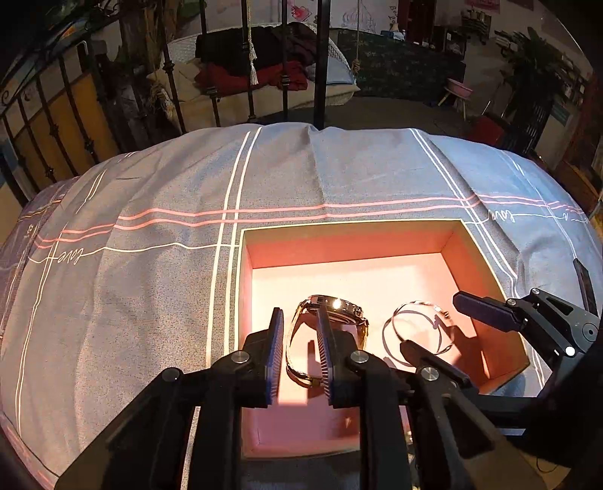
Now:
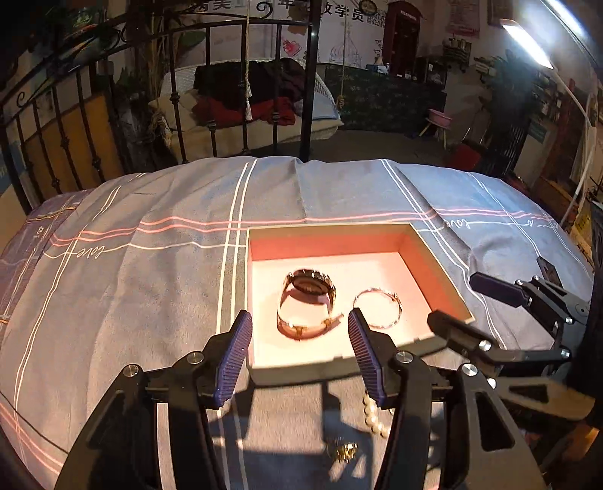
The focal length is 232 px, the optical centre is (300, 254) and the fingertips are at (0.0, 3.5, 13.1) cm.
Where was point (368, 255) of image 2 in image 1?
[404, 258]
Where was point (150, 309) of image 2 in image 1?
[127, 336]
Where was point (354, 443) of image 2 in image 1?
out of view
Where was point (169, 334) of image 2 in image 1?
[147, 372]
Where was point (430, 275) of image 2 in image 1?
[479, 285]
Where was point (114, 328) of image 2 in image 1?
[92, 358]
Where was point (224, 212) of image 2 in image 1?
[218, 196]
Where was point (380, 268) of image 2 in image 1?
[419, 275]
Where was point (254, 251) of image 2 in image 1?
[256, 256]
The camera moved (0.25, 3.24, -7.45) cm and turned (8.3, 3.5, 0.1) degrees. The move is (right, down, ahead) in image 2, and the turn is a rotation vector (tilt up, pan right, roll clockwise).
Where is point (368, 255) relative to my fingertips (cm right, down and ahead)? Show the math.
Match in image 1: (404, 258)
Lens distortion: small
With the camera's turn undone = (404, 258) rotated by (-8.3, -3.5, -0.1) degrees = (389, 291)
Disparity in y = 291 - 255 = 36 px
Pixels from centre = 291 - 254 = 37 px
Depth = (focal length * move down - pixels from centre * move ahead) / disparity = (232 * 3.24 - 37 * (-7.45)) / 36 = (751.68 - (-275.65)) / 36 = 1027.33 / 36 = 28.5 cm
Right of the camera: about 8.6 cm
Down from the camera: about 0.2 cm
Offset = (right, down, depth) - fingertips = (8.6, 0.2, 28.5) - (0.0, 3.5, 13.1) = (8.6, -3.3, 15.4) cm
Would the fingertips close on that exact spot? no
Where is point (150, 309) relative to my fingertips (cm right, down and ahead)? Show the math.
Match in image 1: (127, 336)
Lens distortion: too large to triangulate
Depth: about 20.1 cm
Right of the camera: about -15.8 cm
Down from the camera: about 5.8 cm
Offset = (right, down, depth) - fingertips = (-15.8, 5.8, 20.1) - (0.0, 3.5, 13.1) = (-15.8, 2.3, 7.0) cm
Would the fingertips close on that exact spot? no
